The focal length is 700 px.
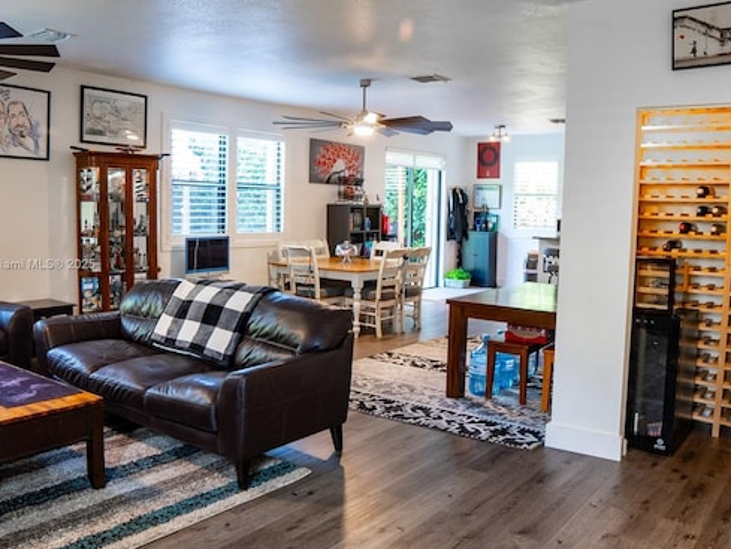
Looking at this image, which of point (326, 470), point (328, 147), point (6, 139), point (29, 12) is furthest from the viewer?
point (328, 147)

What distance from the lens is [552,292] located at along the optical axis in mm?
5215

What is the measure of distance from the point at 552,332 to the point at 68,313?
3937 mm

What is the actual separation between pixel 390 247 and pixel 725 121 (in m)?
4.44

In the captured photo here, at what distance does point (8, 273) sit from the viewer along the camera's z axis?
603cm

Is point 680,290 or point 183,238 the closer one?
point 680,290

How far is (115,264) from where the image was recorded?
254 inches

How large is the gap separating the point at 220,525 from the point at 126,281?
4.05 meters

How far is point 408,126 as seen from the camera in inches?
245

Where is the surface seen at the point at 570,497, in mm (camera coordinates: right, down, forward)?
(967, 1051, 3284)

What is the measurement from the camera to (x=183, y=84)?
22.4 feet

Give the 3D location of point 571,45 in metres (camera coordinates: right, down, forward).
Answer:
(1.12, -1.24, 3.75)

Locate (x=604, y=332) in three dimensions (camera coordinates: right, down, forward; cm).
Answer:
(131, 32, 378)

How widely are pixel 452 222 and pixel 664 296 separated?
753 cm

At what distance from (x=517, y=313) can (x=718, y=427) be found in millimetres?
1358

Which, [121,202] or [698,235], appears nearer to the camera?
[698,235]

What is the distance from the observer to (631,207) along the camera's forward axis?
3.63 m

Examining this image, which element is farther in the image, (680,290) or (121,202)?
(121,202)

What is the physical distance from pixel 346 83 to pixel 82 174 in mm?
2498

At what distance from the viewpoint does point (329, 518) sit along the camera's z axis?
3042 mm

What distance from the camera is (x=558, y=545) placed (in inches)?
111

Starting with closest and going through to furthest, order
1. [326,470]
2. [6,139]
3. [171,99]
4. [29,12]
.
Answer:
[326,470] < [29,12] < [6,139] < [171,99]

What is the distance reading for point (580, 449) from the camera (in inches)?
152
